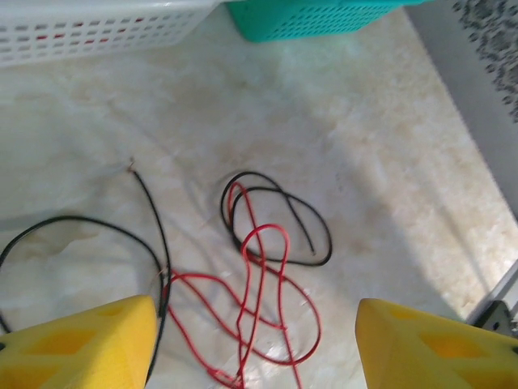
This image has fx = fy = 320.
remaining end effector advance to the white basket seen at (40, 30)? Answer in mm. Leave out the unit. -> 146
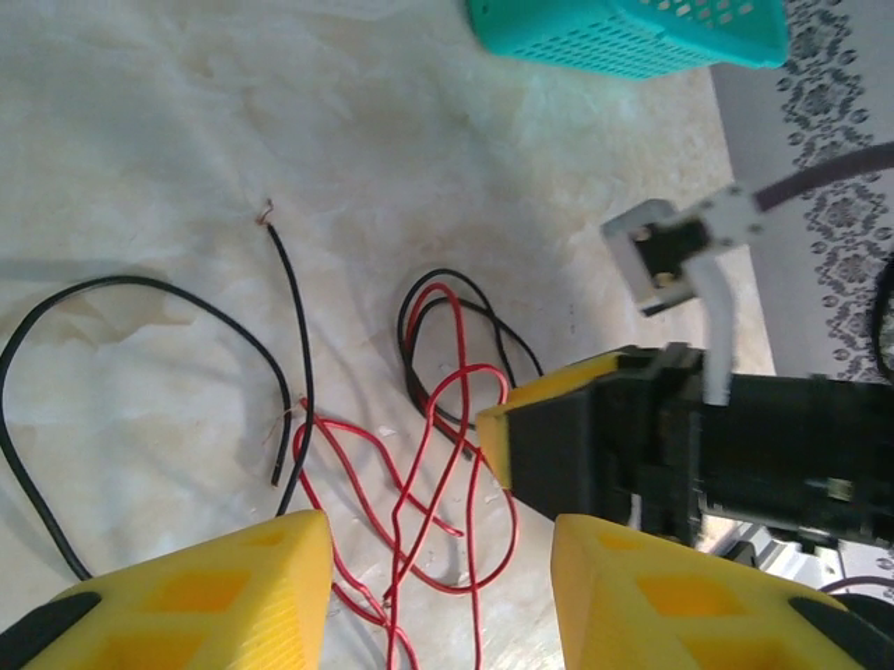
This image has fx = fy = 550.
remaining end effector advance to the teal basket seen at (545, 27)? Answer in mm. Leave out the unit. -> 282
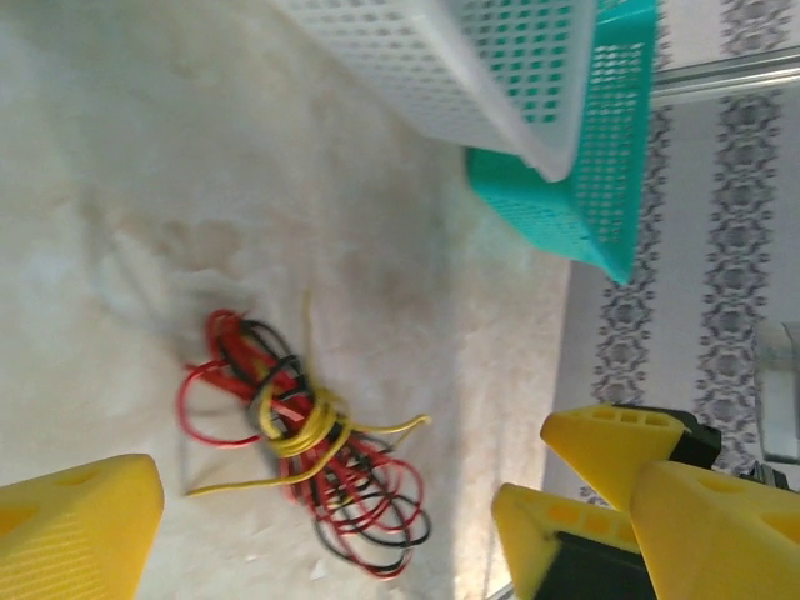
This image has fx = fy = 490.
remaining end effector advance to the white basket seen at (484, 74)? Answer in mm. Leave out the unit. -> 172
